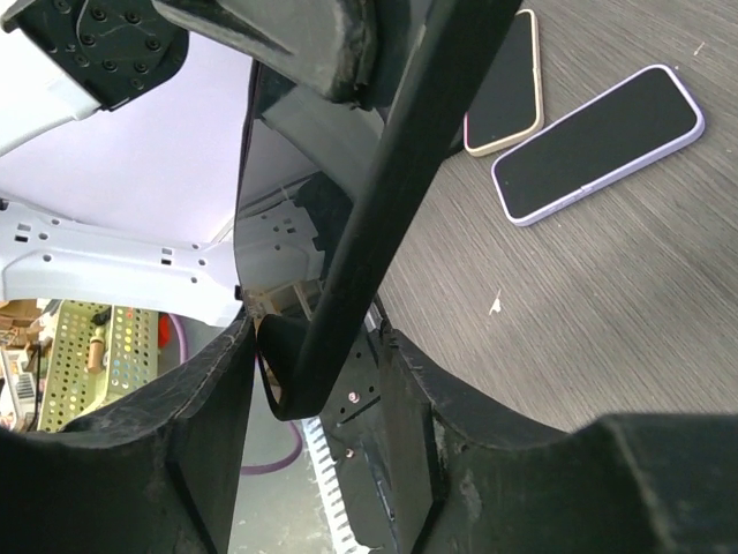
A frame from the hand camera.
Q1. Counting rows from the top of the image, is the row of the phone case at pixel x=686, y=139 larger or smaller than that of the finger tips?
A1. smaller

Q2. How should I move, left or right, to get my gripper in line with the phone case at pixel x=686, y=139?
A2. right

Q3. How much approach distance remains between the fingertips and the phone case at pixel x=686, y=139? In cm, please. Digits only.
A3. 21.9

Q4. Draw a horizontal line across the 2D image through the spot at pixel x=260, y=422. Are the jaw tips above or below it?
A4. above

